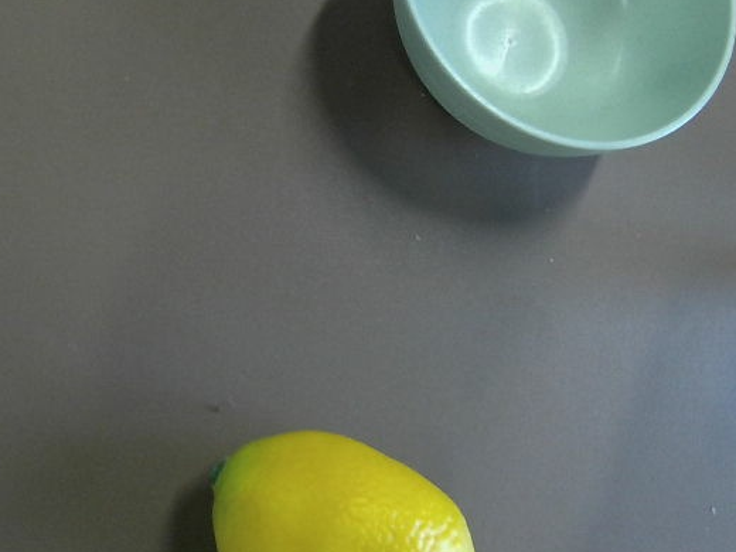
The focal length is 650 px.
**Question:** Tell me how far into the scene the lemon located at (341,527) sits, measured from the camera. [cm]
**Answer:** Approx. 18.5 cm

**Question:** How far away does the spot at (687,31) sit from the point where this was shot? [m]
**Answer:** Approx. 0.262 m

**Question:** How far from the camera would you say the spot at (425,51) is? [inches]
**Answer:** Approx. 8.7 in

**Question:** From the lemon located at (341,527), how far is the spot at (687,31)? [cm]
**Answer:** Approx. 23.0 cm

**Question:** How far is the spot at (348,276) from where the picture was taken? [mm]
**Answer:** Approx. 257 mm

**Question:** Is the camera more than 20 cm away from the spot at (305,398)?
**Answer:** Yes

